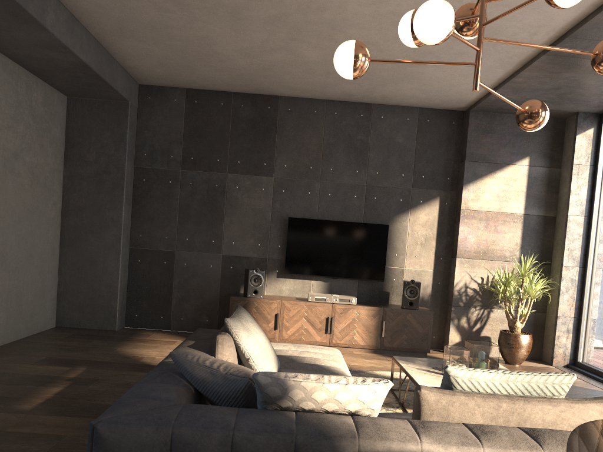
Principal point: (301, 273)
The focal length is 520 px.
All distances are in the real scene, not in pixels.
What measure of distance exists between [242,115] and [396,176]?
208 centimetres

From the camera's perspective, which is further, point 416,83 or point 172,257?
point 172,257

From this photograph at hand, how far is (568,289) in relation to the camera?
20.2 ft

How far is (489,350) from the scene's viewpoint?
12.6 ft

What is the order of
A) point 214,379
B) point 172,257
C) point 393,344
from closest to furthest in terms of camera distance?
point 214,379
point 393,344
point 172,257

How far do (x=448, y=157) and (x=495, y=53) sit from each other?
198 centimetres

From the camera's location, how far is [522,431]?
1924mm

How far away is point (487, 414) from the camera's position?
2.00 m

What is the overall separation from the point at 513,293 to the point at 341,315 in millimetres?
2027

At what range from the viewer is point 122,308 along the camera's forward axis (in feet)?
21.2

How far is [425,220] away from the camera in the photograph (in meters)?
6.61

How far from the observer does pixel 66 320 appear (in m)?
6.31

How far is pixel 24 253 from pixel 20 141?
115 centimetres

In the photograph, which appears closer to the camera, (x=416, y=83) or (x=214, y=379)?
(x=214, y=379)

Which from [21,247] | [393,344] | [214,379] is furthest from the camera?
[393,344]

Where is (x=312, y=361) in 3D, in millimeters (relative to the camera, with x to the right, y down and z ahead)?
(79, 634, 3772)

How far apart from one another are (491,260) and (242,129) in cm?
351

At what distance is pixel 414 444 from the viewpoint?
176cm

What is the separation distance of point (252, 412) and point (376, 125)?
536 centimetres

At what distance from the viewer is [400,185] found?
6.58 metres

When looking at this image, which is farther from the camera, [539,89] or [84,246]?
[84,246]

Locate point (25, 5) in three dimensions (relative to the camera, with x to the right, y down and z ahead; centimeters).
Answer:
(-199, -193, 375)

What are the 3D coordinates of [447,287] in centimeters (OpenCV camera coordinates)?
(188, 18, 667)
